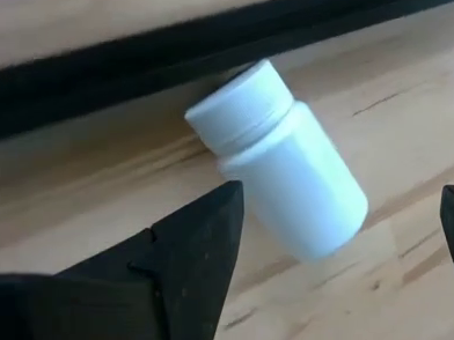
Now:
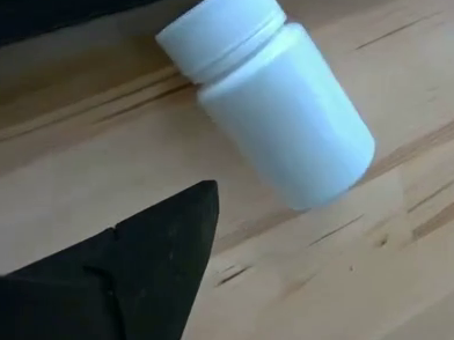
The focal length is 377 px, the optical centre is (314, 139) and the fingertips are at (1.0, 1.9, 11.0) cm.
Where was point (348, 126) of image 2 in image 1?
[345, 191]
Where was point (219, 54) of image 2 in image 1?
[238, 134]
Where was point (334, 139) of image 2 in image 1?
[333, 204]
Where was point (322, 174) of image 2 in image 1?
[321, 231]
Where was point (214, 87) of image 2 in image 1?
[233, 159]
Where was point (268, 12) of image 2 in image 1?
[279, 99]
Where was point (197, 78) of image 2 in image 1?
[219, 151]
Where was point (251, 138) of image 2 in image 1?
[263, 202]
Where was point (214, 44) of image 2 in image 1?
[235, 125]
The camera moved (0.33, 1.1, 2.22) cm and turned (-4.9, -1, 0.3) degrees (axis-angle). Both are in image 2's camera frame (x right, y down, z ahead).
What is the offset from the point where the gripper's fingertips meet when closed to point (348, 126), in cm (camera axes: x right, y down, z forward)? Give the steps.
Same point in image 1: (345, 191)
Lens distortion: small
Corrected for the turn = (345, 191) rotated by (4.9, 1, -0.3) degrees = (352, 158)
Shift in y = 158 - 126 = 32 px
Pixels from centre = 158 - 139 = 19 px
Depth = (focal length · move down - pixels from centre · move ahead) / shift = (377 · 1.1 - 19 · 2.22) / 32 = (414.7 - 42.18) / 32 = 372.52 / 32 = 11.6 cm
Right of the camera = (x - centre x) · depth / focal length = (348 - 314) · 11.6 / 377 = 1.0 cm
Down from the camera = (y - centre y) · depth / focal length = (126 - 139) · 11.6 / 377 = -0.4 cm
From the fingertips = (right, down, depth) - fingertips = (1.0, -0.4, 11.6) - (1.0, 1.9, 11.0) = (0.0, -2.3, 0.6) cm
Between the fingers? no
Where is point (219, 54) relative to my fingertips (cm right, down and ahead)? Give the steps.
Same point in image 1: (238, 134)
Lens distortion: small
Corrected for the turn = (238, 134) rotated by (4.9, 1, -0.3) degrees = (244, 102)
Shift in y = 102 - 54 = 48 px
Pixels from centre = 102 - 139 = -37 px
Depth = (focal length · move down - pixels from centre · move ahead) / shift = (377 · 1.1 - (-37) · 2.22) / 48 = (414.7 - (-82.14)) / 48 = 496.84 / 48 = 10.4 cm
Right of the camera = (x - centre x) · depth / focal length = (219 - 314) · 10.4 / 377 = -2.6 cm
Down from the camera = (y - centre y) · depth / focal length = (54 - 139) · 10.4 / 377 = -2.3 cm
From the fingertips = (right, down, depth) - fingertips = (-2.6, -2.3, 10.4) - (1.0, 1.9, 11.0) = (-3.6, -4.2, -0.6) cm
Between the fingers? no
